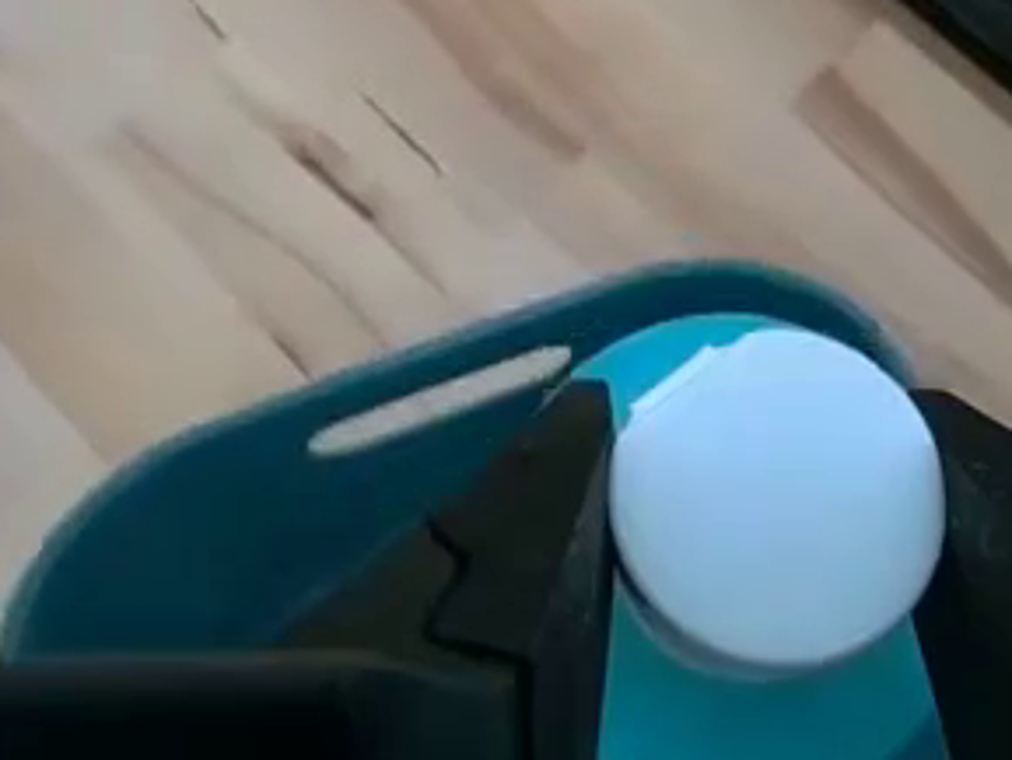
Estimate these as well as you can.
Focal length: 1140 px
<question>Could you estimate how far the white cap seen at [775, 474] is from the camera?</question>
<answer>8.8cm</answer>
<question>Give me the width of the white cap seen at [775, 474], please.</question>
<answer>2.7cm</answer>
